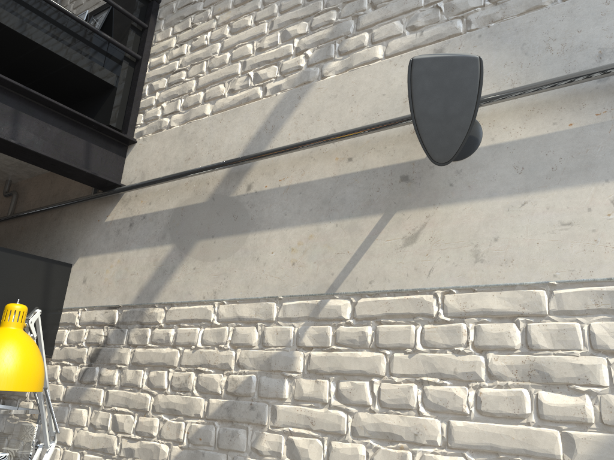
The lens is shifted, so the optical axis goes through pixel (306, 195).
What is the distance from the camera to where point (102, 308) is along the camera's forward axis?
2241 millimetres

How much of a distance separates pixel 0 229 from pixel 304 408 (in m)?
2.32

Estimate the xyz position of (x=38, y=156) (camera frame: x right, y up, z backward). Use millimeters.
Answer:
(-1073, 155, -2117)

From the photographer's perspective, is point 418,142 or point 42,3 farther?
point 42,3

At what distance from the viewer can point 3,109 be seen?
2059mm

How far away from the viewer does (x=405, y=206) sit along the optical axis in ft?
5.09

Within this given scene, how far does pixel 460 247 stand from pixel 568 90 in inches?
19.5

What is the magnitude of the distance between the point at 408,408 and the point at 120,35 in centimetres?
225

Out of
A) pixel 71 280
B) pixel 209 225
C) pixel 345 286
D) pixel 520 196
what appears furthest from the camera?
pixel 71 280

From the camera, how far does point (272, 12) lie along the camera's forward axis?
221 centimetres

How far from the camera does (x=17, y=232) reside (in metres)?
2.88

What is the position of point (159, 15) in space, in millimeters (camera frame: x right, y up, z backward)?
(-766, 932, -2749)

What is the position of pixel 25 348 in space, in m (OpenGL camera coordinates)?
(-0.66, -0.36, -1.25)

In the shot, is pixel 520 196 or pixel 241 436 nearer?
pixel 520 196

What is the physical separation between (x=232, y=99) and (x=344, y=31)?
54cm

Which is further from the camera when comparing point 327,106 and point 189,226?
point 189,226

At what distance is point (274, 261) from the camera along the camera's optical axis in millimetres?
1772

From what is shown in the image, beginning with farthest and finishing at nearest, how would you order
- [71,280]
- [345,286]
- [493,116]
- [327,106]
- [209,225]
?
[71,280], [209,225], [327,106], [345,286], [493,116]

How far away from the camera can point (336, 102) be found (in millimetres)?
1839

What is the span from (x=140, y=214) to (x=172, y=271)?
380 millimetres

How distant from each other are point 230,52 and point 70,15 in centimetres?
73

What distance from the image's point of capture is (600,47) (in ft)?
4.50

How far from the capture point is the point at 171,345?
6.36 feet
